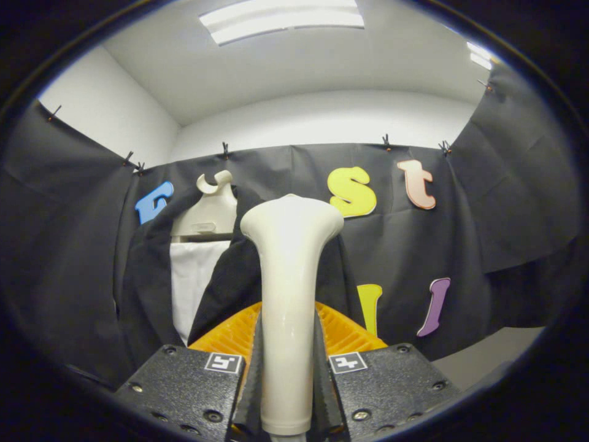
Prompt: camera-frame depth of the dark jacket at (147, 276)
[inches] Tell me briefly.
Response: 9.0 in from the camera.

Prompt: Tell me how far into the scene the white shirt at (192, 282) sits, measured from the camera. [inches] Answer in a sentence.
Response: It's about 9.4 in away.

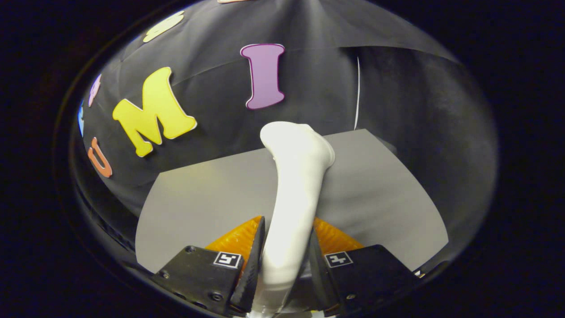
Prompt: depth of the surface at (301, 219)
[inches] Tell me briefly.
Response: 4.5 in from the camera.

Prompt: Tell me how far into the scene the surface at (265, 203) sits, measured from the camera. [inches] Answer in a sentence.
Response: It's about 7.0 in away.

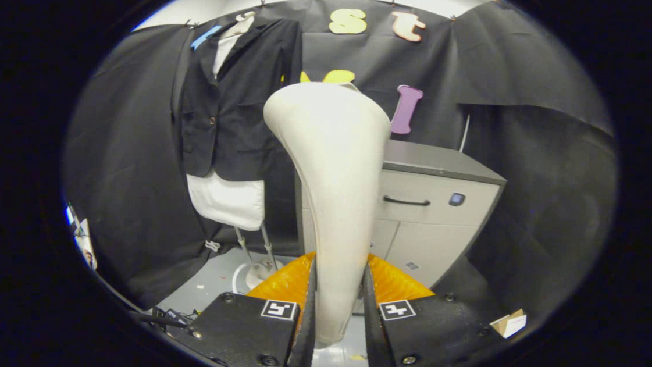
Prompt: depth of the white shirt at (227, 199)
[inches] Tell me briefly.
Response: 20.7 in from the camera.

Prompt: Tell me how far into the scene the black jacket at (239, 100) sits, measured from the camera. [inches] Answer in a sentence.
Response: It's about 16.5 in away.

